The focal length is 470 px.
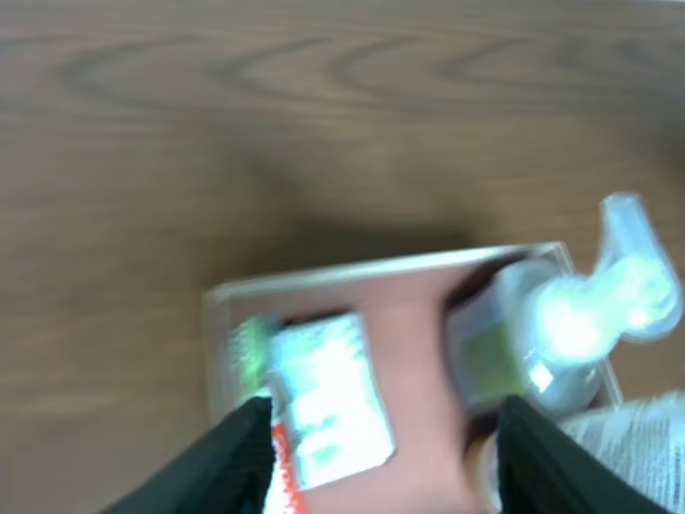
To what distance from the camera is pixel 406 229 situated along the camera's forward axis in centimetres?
35.0

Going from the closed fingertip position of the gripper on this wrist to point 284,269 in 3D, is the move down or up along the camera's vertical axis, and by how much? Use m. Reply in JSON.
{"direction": "up", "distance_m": 0.025}

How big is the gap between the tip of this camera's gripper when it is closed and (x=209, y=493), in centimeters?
3.6

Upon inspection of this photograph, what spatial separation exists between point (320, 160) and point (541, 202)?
18.8 cm

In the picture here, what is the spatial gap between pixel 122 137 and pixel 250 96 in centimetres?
10.0

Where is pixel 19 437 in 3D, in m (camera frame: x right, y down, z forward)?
(-0.175, 0.098, 0.262)

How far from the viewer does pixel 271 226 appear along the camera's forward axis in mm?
334

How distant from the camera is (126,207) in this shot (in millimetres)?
322

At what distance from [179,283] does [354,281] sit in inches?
4.98

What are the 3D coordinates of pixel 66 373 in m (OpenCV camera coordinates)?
(-0.159, 0.068, 0.278)

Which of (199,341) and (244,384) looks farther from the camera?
(199,341)

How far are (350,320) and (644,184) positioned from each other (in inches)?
12.52

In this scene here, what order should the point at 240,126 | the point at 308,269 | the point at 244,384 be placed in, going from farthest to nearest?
the point at 240,126 > the point at 308,269 > the point at 244,384

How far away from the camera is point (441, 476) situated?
0.938 ft

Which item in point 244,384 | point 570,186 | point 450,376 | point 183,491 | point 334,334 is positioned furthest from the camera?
point 570,186

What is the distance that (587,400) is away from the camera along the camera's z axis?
0.697 ft

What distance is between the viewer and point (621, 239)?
0.171 m

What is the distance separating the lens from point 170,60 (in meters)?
0.375

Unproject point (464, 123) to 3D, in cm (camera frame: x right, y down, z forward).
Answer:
(10.8, -11.7, 40.0)

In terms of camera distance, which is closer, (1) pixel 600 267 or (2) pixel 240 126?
(1) pixel 600 267

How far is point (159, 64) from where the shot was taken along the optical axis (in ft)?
1.218

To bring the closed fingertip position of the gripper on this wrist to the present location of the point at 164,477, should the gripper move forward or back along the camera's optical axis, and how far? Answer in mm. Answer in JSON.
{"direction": "back", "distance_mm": 28}

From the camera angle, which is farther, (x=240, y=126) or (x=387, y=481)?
(x=240, y=126)

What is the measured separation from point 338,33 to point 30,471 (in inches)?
15.32

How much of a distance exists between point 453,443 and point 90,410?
0.218 m

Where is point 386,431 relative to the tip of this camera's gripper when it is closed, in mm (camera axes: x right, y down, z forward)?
(22, 76, 194)

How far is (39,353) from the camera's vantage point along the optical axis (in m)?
0.280
